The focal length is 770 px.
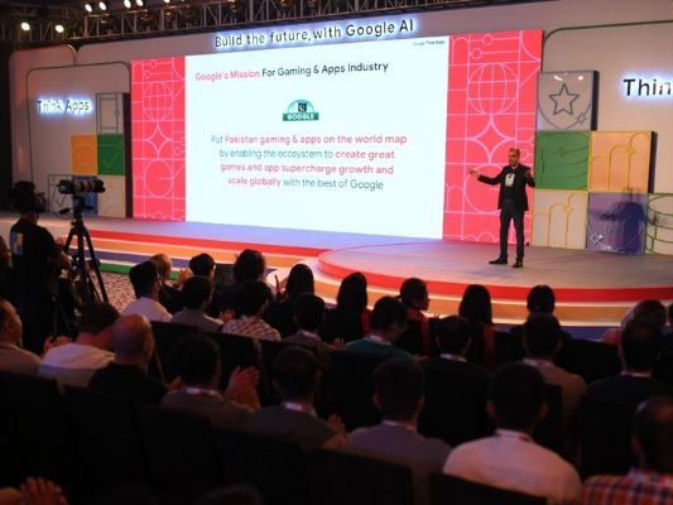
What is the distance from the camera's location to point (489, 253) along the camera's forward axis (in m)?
9.58

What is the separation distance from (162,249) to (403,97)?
4.11 m

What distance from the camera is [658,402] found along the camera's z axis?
6.22 feet

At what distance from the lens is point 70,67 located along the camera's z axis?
1562cm

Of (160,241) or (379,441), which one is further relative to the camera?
(160,241)

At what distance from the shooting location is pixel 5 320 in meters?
3.42

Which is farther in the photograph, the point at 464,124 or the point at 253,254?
the point at 464,124

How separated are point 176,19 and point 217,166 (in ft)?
8.88

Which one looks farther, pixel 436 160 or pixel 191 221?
pixel 191 221

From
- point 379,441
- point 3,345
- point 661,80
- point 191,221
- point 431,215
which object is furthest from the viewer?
point 191,221

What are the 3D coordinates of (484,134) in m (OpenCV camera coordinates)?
(2.04, -1.63, 10.64)

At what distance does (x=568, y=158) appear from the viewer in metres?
10.0

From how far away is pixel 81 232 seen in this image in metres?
6.45

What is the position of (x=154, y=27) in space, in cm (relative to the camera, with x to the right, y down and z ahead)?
(-329, -408, 1413)

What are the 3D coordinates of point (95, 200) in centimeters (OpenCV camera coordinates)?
(-473, -103, 1535)

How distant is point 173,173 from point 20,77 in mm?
4996

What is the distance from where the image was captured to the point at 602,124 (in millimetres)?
9911

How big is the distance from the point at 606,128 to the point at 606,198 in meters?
0.93

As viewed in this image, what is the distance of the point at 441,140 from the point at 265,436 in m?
9.24

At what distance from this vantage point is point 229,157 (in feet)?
43.7

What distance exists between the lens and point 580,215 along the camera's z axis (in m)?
10.0

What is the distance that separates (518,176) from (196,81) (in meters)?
7.42

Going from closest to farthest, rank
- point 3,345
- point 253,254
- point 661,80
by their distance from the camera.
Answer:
point 3,345, point 253,254, point 661,80
